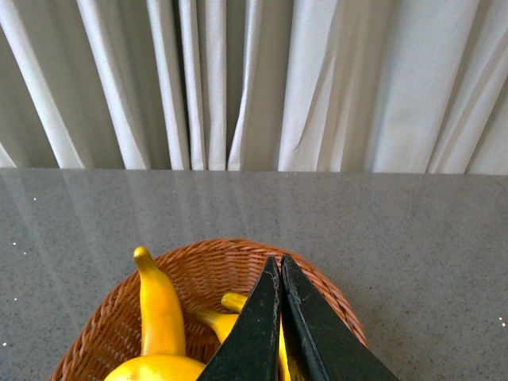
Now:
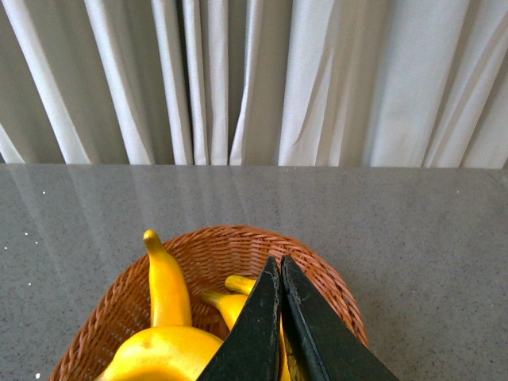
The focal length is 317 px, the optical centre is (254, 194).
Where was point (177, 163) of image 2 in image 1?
[173, 168]
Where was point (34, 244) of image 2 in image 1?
[22, 255]
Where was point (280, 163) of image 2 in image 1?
[280, 169]
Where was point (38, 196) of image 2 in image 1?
[29, 203]
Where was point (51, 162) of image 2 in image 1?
[43, 166]
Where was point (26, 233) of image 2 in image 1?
[14, 243]
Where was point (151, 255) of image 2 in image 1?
[141, 274]
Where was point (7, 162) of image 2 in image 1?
out of view
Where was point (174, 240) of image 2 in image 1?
[167, 254]
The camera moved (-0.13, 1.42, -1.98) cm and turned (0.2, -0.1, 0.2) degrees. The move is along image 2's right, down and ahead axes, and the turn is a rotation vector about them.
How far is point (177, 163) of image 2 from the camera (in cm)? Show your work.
Same point in image 1: (173, 168)
Lens distortion: small
Without the rotation = (173, 168) rotated by (-0.2, 0.1, -0.2) degrees = (174, 169)
Shift in y = 169 - 163 = 6 px, too small to triangulate
Depth by eye ≈ 65.4 cm
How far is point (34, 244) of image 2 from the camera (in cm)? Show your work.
Same point in image 1: (22, 255)
Lens distortion: small
Without the rotation = (22, 255) rotated by (-0.2, 0.1, -0.2) degrees = (23, 257)
Shift in y = 257 - 244 = 13 px
Pixels from centre = 257 - 194 = 63 px
Depth = (focal length * move down - pixels from centre * move ahead) / shift = (317 * 1.42 - 63 * (-1.98)) / 13 = (450.14 - (-124.74)) / 13 = 574.88 / 13 = 44.2 cm
